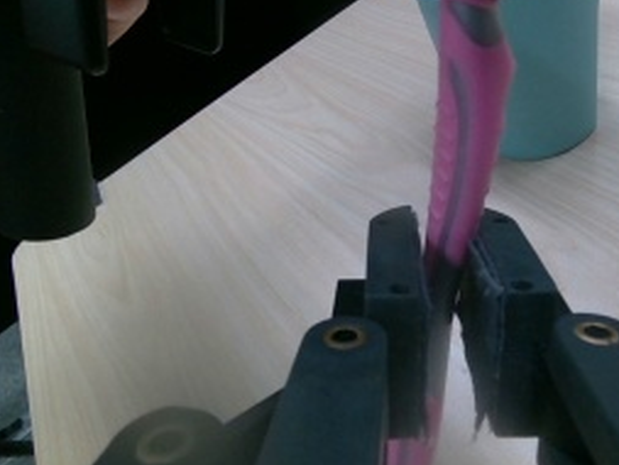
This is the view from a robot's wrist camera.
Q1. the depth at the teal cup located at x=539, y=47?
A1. 220 mm.

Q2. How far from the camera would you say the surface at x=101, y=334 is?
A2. 350 mm.

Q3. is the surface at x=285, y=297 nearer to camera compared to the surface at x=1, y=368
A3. Yes.

